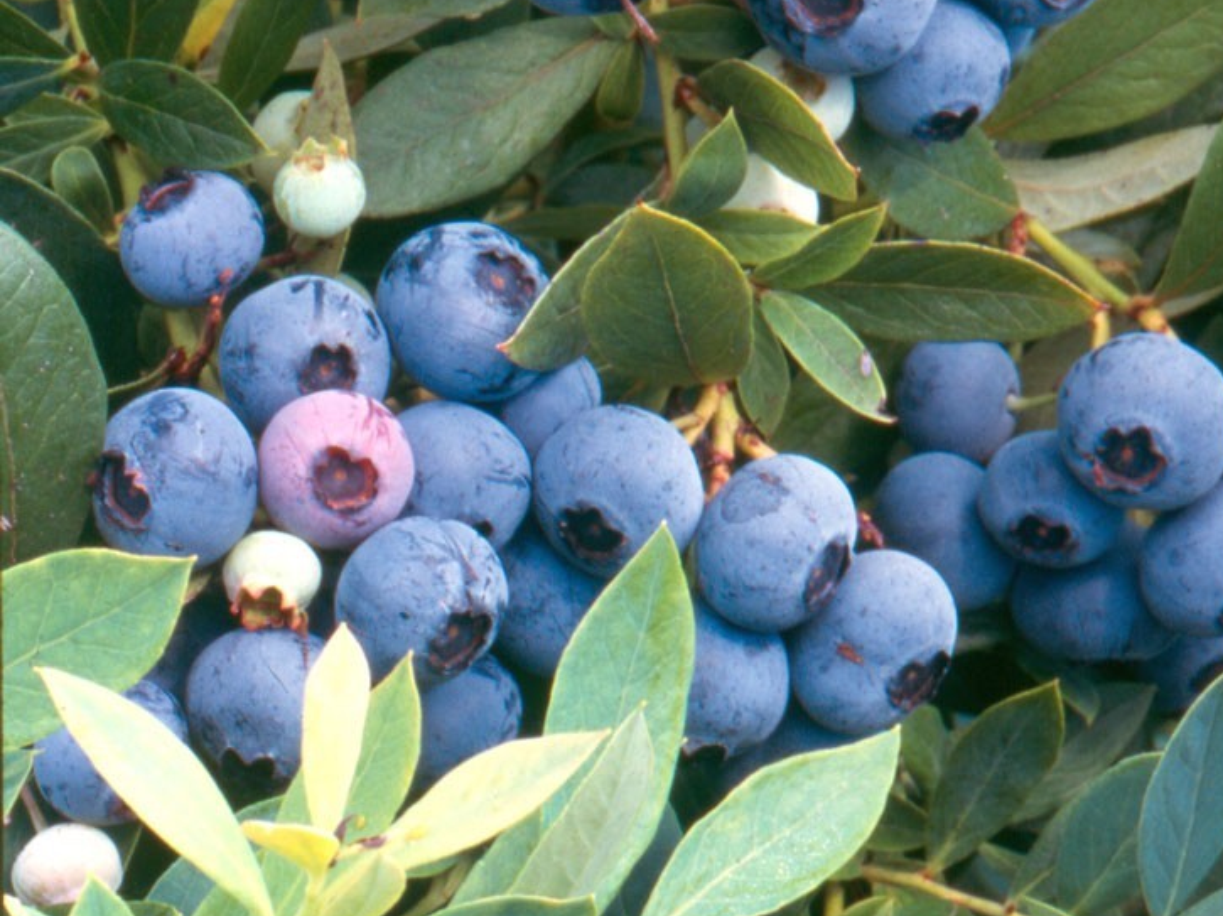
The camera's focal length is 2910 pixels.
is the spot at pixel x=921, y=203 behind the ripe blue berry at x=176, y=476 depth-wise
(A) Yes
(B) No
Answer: (A)
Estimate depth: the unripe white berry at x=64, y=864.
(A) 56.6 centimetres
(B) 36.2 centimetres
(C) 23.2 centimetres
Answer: (C)
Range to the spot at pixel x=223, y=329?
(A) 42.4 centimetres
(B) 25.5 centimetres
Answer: (B)
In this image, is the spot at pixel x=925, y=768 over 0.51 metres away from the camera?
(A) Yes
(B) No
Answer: (B)
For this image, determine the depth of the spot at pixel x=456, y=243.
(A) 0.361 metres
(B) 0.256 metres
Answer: (B)
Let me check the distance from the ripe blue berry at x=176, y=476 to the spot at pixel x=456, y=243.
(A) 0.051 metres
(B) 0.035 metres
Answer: (B)
